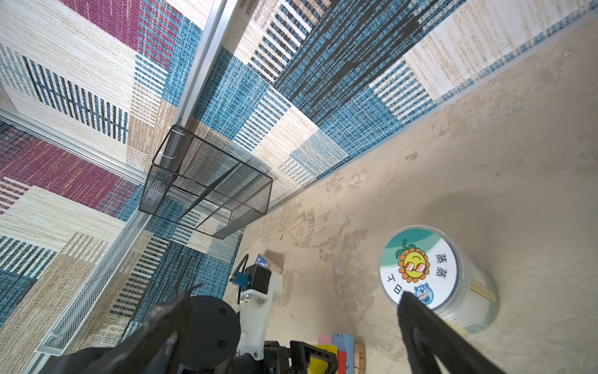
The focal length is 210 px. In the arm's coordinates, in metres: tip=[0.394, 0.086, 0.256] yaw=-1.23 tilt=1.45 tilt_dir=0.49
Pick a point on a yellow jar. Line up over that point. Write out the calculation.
Yellow jar: pixel (430, 275)
Where the gripper would land: below the picture
Error right in the picture ≈ 0.015 m
Error up in the picture ≈ 0.059 m
Picture right, in the arm's axes = (cos(yaw), sin(yaw)) = (cos(-1.23), sin(-1.23)) = (0.334, -0.942)
Picture up, in the arm's axes = (-sin(yaw), cos(yaw)) = (0.942, 0.334)
Move = error right * picture right + error up * picture up = 0.015 * (0.334, -0.942) + 0.059 * (0.942, 0.334) = (0.061, 0.006) m
Goal = tip + move = (0.394, 0.086) + (0.061, 0.006) = (0.455, 0.092) m
Distance to move = sqrt(0.061^2 + 0.006^2) = 0.061 m
Lined up already (within 0.02 m)? 0.061 >= 0.02, so no
